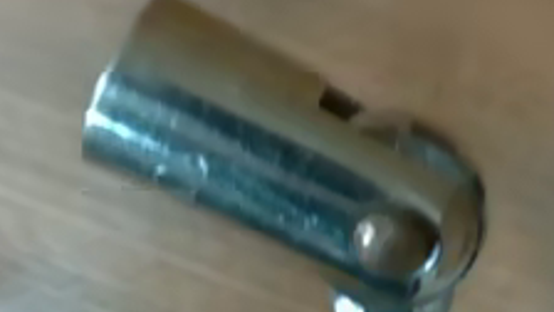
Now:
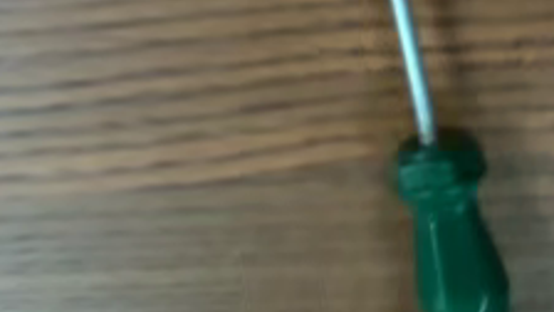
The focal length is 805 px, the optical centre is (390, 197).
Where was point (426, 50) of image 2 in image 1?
out of view
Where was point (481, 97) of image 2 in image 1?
out of view
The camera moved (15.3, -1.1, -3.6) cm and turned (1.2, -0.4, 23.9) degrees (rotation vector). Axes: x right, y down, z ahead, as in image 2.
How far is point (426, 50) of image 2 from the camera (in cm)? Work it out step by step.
Same point in image 1: out of view, so can't triangulate
Estimated depth ≈ 13.0 cm
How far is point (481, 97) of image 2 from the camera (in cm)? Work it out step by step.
Same point in image 1: out of view, so can't triangulate
Estimated depth ≈ 13.3 cm
